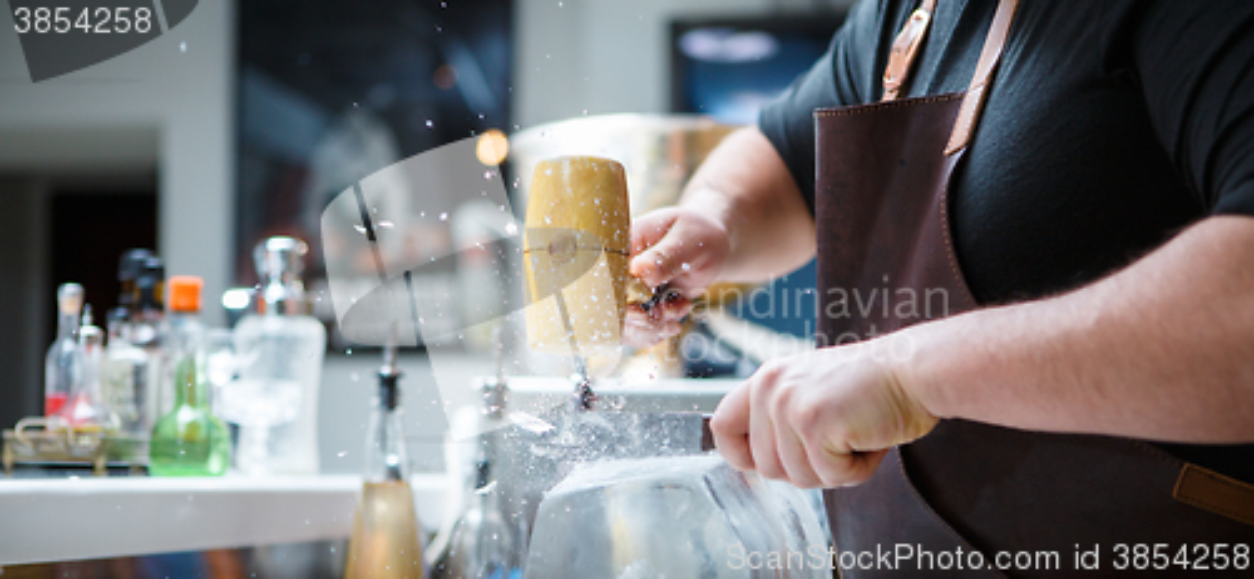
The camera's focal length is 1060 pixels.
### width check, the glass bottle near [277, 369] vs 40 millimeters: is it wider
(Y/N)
Y

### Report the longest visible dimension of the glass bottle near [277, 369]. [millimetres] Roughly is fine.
250

